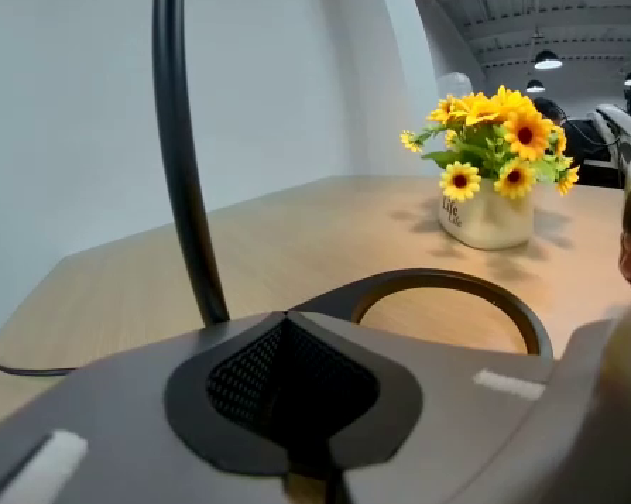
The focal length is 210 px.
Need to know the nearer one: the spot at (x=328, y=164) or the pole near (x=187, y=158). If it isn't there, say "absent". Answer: The pole near (x=187, y=158).
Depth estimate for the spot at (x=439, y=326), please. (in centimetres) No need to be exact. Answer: ~14 cm.
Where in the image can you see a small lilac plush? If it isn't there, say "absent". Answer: absent
